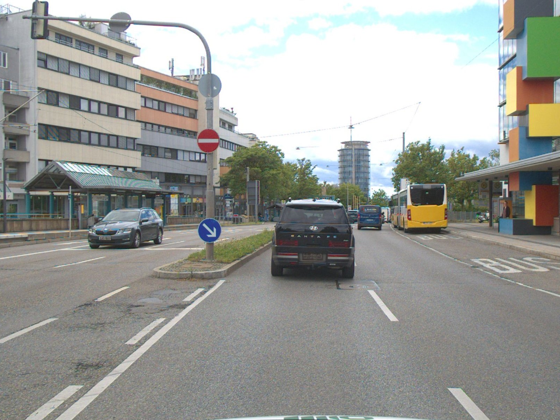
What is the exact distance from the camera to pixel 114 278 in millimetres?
12333

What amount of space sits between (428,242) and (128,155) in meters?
57.5

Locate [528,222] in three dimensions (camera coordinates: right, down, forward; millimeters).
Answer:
(13027, 616, 29204)

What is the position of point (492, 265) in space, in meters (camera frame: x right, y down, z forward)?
(6.13, 1.54, 16.07)

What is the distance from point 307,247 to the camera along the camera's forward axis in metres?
11.6

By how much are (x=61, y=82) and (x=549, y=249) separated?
2405 inches

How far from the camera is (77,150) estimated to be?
6879 centimetres

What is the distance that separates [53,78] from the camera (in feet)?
215

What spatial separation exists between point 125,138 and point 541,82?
5878 centimetres

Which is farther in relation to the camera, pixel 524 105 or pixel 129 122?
pixel 129 122

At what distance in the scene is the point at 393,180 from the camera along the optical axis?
243 ft

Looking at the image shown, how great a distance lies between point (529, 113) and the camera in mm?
28741

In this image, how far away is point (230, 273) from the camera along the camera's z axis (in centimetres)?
1296

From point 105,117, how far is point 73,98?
16.6 feet

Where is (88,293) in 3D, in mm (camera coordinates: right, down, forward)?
(-3470, 1441, 10349)

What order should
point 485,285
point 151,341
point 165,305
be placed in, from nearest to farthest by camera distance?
point 151,341, point 165,305, point 485,285

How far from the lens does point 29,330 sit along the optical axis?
23.6ft

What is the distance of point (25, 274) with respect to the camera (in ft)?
43.6

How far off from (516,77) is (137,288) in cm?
2533

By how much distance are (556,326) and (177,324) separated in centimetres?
510

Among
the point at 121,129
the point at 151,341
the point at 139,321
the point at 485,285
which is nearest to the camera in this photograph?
the point at 151,341

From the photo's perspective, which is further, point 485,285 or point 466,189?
point 466,189

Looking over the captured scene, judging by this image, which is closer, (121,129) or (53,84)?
(53,84)
